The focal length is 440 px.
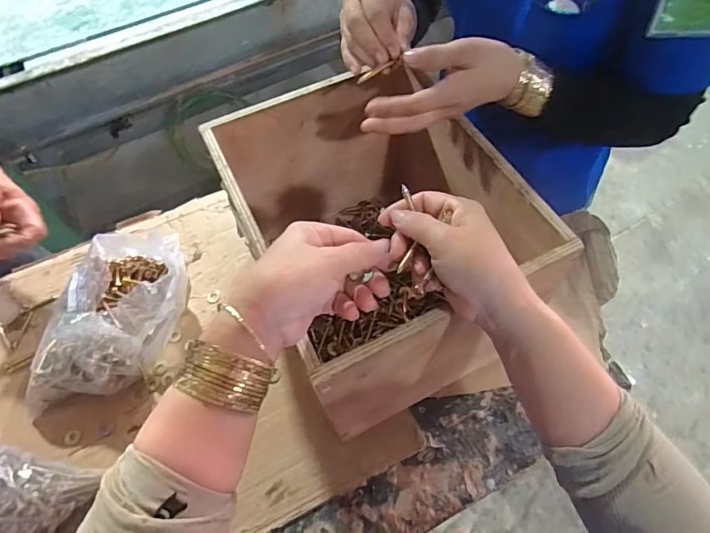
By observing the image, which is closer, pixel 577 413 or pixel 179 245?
pixel 577 413

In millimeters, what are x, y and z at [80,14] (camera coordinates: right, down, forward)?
(-819, -753, 1377)

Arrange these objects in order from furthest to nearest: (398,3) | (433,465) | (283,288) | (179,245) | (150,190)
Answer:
(150,190), (179,245), (433,465), (398,3), (283,288)

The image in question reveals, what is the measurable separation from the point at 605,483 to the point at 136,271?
640mm

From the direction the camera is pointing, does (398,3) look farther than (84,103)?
No

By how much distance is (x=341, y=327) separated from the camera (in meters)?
0.58

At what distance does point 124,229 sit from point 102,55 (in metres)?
0.82

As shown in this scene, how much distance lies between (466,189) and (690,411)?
1294 millimetres

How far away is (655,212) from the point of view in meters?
1.72

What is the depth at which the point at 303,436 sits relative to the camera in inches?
21.32

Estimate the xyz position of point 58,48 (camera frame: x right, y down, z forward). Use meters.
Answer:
(-0.824, -0.608, 1.285)

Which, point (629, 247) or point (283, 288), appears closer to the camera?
point (283, 288)

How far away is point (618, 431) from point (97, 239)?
0.68 m

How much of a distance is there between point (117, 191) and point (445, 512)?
2048 mm

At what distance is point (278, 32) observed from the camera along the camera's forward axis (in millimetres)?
1495

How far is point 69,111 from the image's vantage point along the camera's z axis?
4.420 feet

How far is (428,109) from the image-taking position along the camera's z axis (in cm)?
42.5

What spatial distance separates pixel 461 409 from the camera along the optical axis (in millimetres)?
553

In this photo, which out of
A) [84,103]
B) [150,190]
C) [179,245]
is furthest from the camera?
[150,190]

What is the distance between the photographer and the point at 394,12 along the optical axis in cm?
45.0

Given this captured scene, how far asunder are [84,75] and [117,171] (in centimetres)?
81.2

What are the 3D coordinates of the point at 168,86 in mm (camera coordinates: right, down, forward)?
(-591, -572, 1449)

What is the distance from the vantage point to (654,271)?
1.55 m
